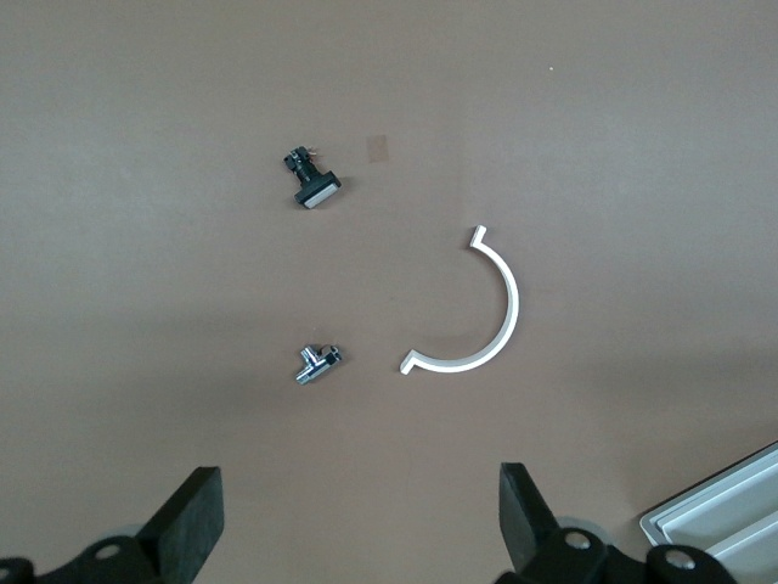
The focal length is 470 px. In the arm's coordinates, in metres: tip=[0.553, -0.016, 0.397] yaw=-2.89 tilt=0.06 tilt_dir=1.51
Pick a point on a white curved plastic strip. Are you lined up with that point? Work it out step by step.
White curved plastic strip: at (415, 358)
Where the gripper would land: (390, 301)
Offset right in the image ≈ 0.028 m
Offset up in the image ≈ -0.066 m
Image right, in the arm's axes = (cos(yaw), sin(yaw)) = (cos(-2.89), sin(-2.89)) = (-0.969, -0.249)
Image up, in the arm's axes = (-sin(yaw), cos(yaw)) = (0.249, -0.969)
Move = offset right × image right + offset up × image up = 0.028 × (-0.969, -0.249) + (-0.066) × (0.249, -0.969) = (-0.044, 0.057) m
New position = tip + move = (0.553, -0.016) + (-0.044, 0.057) = (0.509, 0.041) m
Distance to move = √((-0.044)² + 0.057²) = 0.072 m
Lined up (within 0.02 m)? 0.072 ≥ 0.02, so no
